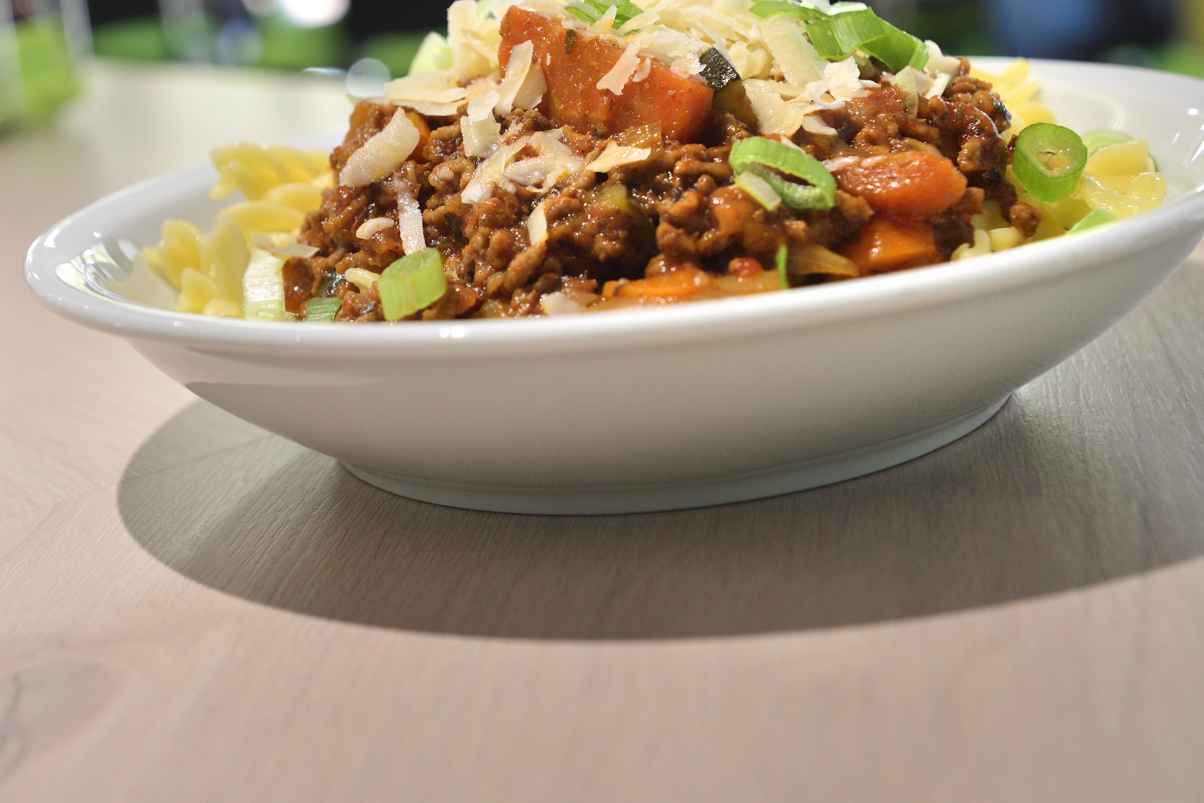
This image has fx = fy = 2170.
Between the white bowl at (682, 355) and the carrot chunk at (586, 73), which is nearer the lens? white bowl
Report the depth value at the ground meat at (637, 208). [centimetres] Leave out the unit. 42.8
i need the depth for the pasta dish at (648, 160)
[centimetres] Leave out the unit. 43.1
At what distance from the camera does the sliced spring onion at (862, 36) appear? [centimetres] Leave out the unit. 46.8
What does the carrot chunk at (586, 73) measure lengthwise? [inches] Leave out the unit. 1.8
